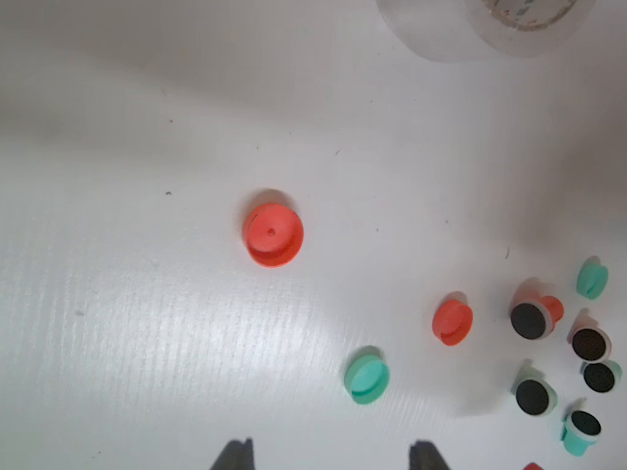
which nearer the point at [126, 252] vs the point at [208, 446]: The point at [126, 252].
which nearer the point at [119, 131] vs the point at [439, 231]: The point at [119, 131].
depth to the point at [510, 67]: 21.4 cm.
